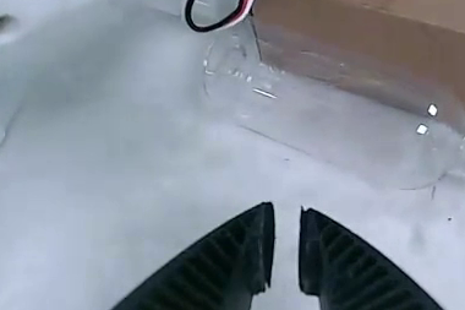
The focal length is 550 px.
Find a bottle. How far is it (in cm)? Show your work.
Pixel: (323, 102)
Edges: (326, 162), (366, 60)
Span in pixels = sqrt((366 - 326)^2 + (162 - 60)^2) = 110 px
Real span ≈ 4.4 cm
Depth = focal length * real span / span in pixels = 550 * 4.4 / 110 = 22.0 cm
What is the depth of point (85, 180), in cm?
21.9
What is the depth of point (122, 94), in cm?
24.2
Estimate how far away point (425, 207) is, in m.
0.20
